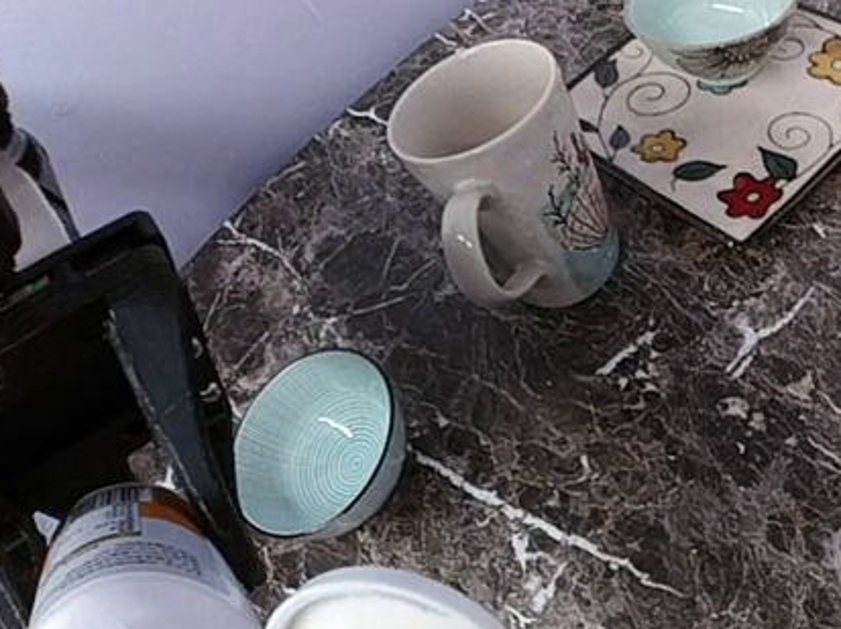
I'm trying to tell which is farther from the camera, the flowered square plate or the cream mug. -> the flowered square plate
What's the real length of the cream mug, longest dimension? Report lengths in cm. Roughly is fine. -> 15 centimeters
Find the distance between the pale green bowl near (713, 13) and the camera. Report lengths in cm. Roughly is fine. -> 44 centimeters
